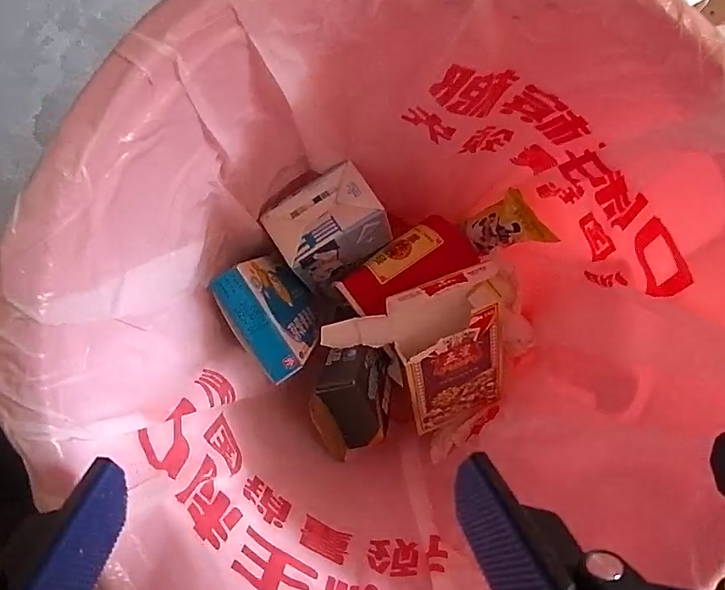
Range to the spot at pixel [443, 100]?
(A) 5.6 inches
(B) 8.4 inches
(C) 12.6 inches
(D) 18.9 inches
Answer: (B)
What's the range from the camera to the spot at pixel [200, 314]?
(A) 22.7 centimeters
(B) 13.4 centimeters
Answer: (A)
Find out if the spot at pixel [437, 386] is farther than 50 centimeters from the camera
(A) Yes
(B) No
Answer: (B)
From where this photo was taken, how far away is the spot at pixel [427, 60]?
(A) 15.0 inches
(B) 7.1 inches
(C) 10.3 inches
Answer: (B)
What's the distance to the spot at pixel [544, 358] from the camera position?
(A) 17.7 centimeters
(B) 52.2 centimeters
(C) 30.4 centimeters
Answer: (C)
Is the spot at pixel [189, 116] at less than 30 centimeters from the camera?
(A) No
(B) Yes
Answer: (B)
